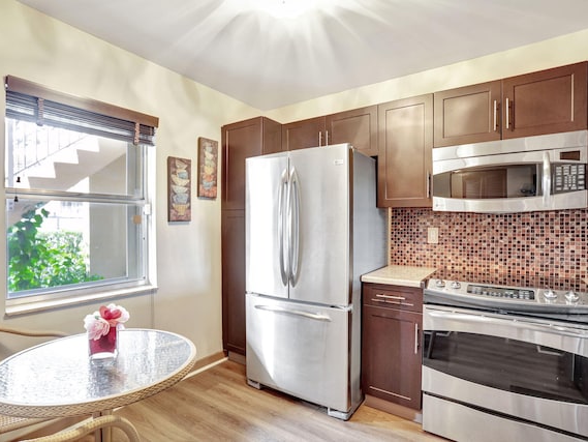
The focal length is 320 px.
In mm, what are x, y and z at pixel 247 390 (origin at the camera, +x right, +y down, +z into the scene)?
(-373, 1355, 2542)

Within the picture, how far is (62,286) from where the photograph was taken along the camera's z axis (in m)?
2.14

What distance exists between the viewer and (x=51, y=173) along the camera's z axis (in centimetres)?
209

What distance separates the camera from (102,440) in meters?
1.39

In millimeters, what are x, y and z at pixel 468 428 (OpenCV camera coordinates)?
(1041, 1233, 1899)

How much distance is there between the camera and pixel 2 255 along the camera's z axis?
5.91 ft

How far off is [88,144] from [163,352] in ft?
5.46

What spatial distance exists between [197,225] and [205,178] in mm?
433

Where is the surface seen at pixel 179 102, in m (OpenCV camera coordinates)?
(-1.00, -1.02, 2.75)

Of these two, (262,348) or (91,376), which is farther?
(262,348)

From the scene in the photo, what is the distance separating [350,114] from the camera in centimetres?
267

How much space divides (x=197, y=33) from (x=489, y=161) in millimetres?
2109

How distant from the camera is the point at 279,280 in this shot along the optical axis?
94.9 inches

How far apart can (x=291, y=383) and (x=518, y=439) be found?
54.7 inches

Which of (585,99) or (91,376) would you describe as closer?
(91,376)

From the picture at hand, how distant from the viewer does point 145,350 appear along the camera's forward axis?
1.52 m

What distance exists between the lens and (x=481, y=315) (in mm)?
1869

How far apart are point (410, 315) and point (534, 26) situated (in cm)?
204

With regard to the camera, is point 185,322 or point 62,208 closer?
point 62,208

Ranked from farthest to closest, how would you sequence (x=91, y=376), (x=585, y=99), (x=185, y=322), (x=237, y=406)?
(x=185, y=322)
(x=237, y=406)
(x=585, y=99)
(x=91, y=376)

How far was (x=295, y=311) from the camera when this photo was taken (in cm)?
232

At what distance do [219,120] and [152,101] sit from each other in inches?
27.6

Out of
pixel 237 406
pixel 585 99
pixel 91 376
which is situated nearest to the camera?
pixel 91 376
